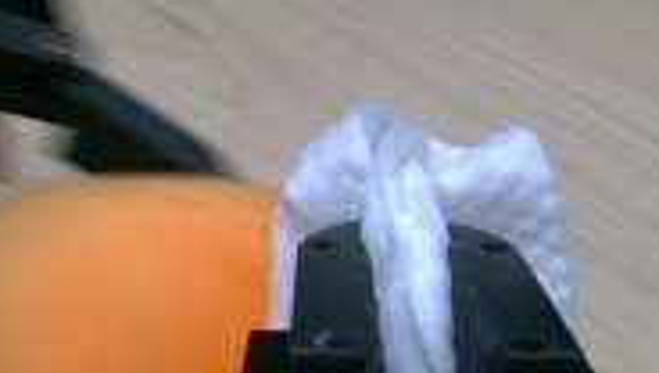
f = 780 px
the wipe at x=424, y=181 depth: 11 centimetres.
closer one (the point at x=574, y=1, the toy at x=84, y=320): The toy at x=84, y=320.
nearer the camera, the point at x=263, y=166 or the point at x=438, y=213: The point at x=438, y=213.
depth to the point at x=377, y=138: 12 centimetres.
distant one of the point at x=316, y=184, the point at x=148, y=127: The point at x=148, y=127.
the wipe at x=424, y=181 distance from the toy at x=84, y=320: 5 centimetres.
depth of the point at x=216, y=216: 13 centimetres.
